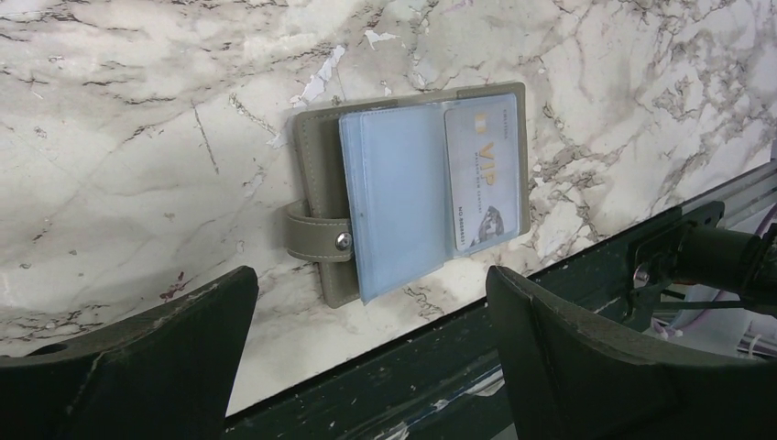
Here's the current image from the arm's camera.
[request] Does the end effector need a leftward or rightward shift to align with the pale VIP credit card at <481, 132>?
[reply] Looks like right.
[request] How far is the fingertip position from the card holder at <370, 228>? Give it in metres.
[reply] The fingertips are 0.049 meters from the card holder at <370, 228>.
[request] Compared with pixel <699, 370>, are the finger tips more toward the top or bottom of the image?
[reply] The finger tips are nearer the top of the image than pixel <699, 370>.
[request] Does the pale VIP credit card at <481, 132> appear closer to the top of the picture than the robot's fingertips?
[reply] Yes.
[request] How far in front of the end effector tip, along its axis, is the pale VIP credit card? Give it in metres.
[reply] 0.114 meters more.
